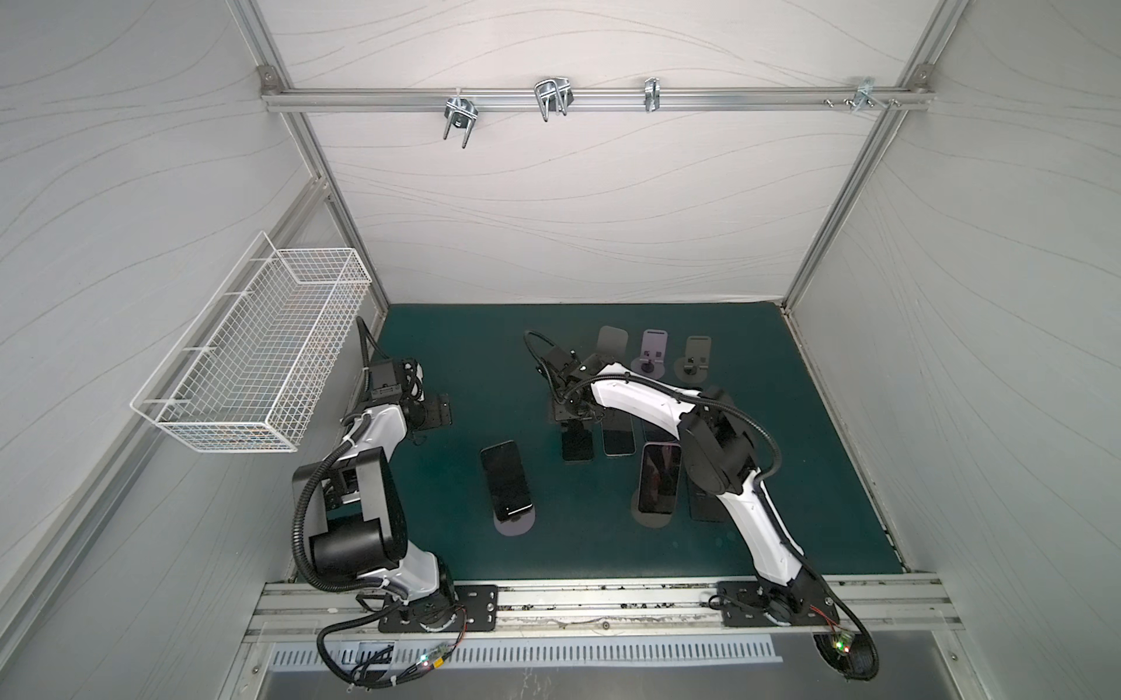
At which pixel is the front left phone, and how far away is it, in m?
(510, 491), 0.798 m
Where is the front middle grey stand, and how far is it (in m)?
(647, 519), 0.855 m
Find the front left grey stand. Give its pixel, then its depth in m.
(524, 522), 0.849 m
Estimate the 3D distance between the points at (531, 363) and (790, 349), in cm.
76.4
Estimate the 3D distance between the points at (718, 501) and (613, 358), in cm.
45.5
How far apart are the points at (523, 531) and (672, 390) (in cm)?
44.2
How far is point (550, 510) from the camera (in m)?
0.866
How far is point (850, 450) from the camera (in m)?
1.009
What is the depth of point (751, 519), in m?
0.616
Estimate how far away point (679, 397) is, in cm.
60.2
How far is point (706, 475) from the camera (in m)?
0.579
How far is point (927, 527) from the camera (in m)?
0.808
